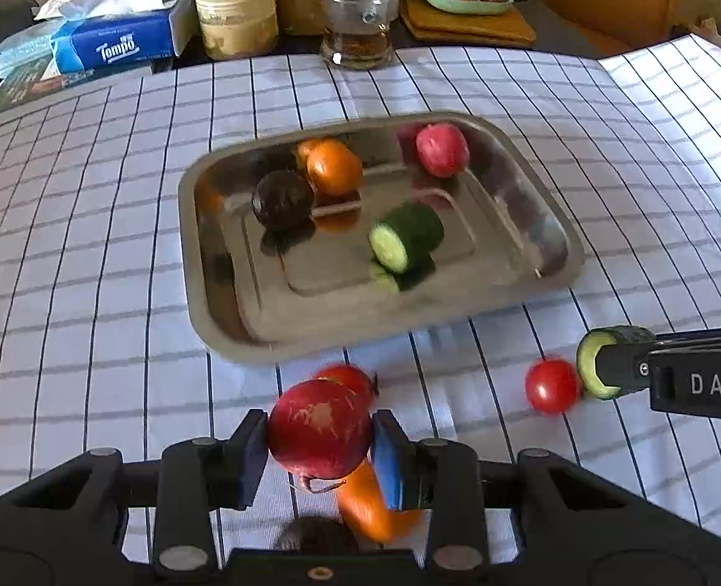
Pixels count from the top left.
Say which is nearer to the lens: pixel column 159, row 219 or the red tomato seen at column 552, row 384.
The red tomato seen at column 552, row 384

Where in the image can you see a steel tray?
column 225, row 305

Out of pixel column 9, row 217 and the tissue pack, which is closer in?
Pixel column 9, row 217

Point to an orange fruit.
column 334, row 166

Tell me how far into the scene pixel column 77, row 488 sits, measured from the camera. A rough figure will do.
3 inches

